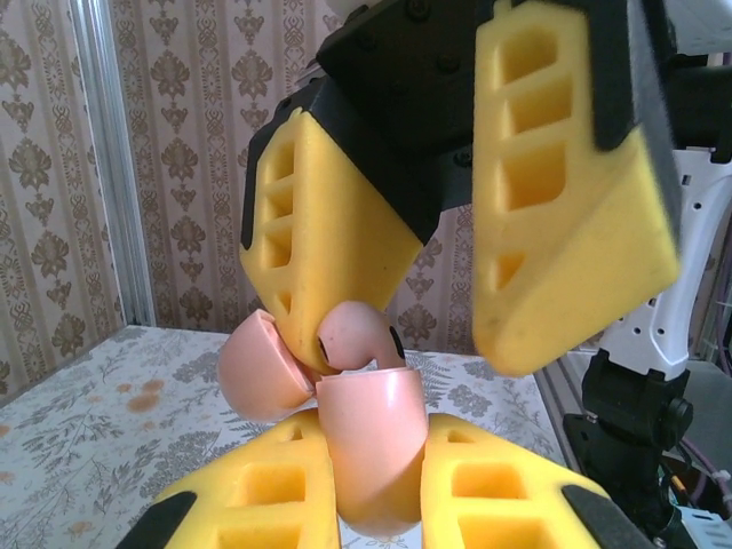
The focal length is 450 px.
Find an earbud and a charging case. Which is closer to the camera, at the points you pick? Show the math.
Earbud: pixel (357, 339), depth ≈ 9.6 cm
Charging case: pixel (368, 469), depth ≈ 7.4 cm
Depths: 7.4 < 9.6
Closer to the camera: charging case
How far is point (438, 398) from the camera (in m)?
0.609
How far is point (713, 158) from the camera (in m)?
0.340
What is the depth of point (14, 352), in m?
0.626
